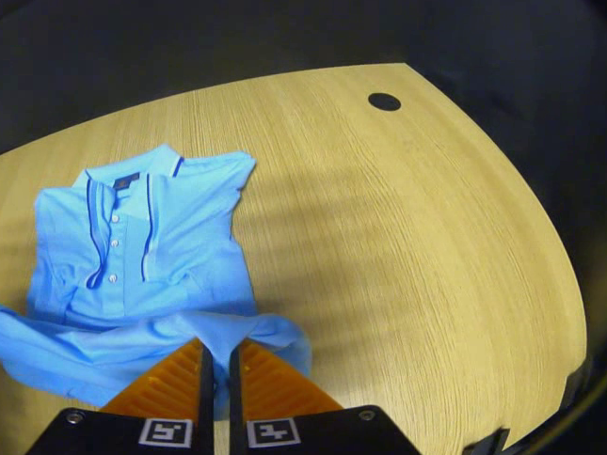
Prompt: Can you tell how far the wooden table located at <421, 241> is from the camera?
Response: 299mm

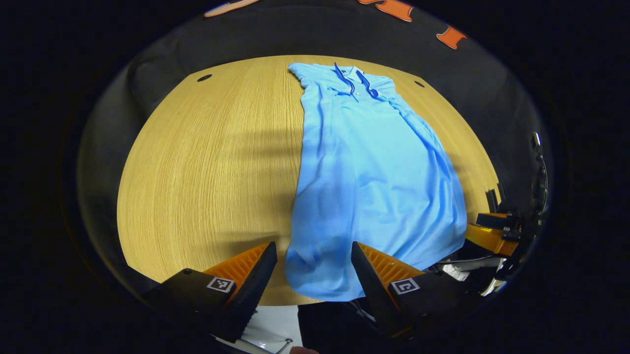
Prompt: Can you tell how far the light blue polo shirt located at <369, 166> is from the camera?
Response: 219mm

